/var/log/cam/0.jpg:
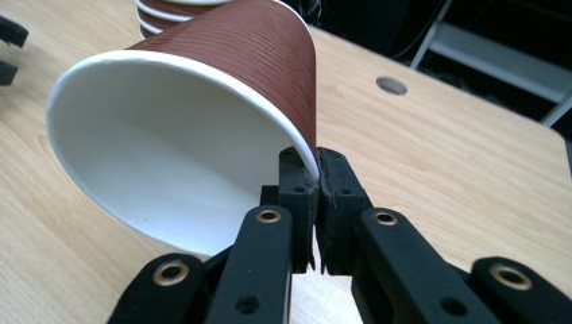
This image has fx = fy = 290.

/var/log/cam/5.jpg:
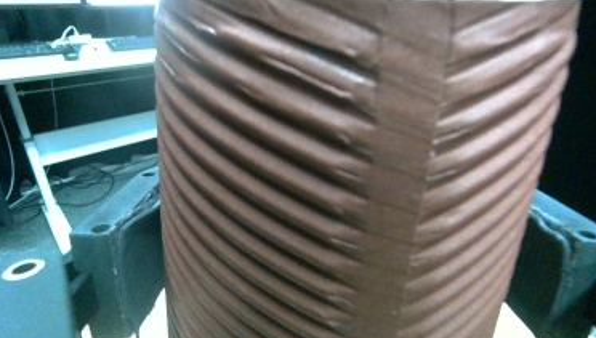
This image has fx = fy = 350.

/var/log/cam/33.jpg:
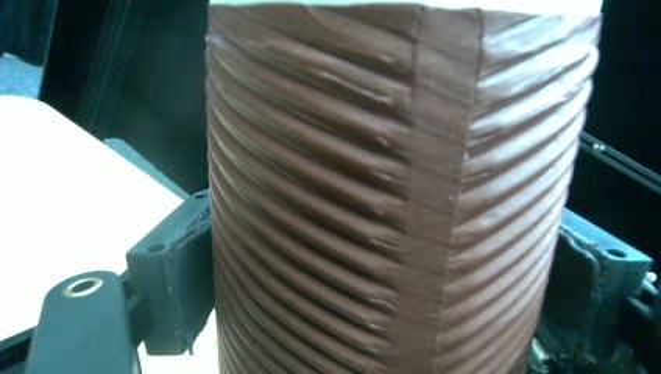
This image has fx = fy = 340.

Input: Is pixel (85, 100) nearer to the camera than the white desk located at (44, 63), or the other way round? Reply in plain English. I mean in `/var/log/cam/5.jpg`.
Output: That would be the white desk located at (44, 63).
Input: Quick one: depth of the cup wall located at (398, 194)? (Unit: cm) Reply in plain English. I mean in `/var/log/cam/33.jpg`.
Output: Looks like 4.8 centimetres.
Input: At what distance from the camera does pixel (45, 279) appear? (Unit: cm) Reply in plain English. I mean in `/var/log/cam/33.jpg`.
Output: Roughly 27.1 centimetres.
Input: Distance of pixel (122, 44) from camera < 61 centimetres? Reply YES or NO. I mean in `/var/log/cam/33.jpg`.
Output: NO
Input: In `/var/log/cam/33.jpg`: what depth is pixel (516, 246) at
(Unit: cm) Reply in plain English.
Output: Approximately 5.6 centimetres.
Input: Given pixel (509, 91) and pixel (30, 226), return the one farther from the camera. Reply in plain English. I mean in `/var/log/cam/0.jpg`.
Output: Pixel (509, 91) lies farther out.
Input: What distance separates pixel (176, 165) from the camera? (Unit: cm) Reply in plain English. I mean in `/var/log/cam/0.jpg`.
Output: It's roughly 15.8 centimetres from the lens.
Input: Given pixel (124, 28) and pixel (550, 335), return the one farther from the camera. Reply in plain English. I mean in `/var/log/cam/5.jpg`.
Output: I think pixel (124, 28).
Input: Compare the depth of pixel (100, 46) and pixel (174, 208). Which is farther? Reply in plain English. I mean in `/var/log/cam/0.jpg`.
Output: Pixel (100, 46) lies farther out.
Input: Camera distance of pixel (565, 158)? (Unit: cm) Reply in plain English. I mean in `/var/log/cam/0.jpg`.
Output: Its depth is about 39.1 centimetres.
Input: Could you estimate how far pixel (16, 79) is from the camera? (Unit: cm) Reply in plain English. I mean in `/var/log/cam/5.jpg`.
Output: The camera is 103.8 centimetres from pixel (16, 79).
